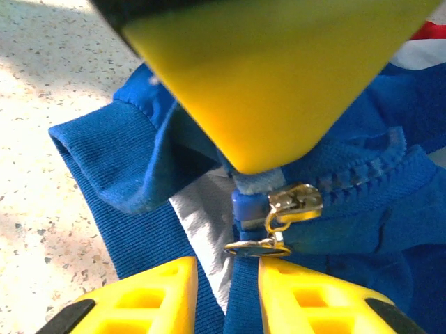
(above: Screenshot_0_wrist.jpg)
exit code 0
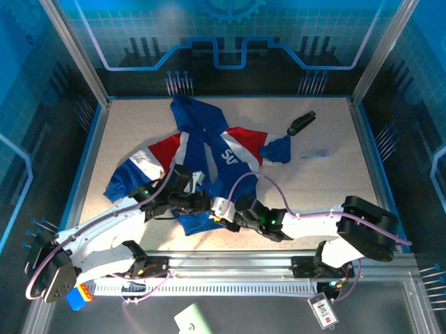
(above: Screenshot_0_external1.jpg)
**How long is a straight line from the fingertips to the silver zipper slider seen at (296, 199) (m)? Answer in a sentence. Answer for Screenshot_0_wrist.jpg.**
The gap between the jaw tips and the silver zipper slider seen at (296, 199) is about 0.045 metres.

